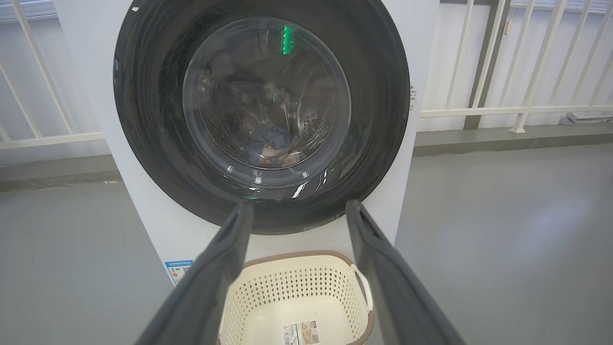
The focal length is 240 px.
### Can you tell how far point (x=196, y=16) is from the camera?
309 millimetres

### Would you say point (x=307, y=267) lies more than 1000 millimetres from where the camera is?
no

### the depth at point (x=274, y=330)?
497 millimetres

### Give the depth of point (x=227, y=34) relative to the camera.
342 millimetres

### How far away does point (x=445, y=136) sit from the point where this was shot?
1410 millimetres

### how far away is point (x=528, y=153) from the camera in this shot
1262 millimetres

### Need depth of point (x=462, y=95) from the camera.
1318 millimetres

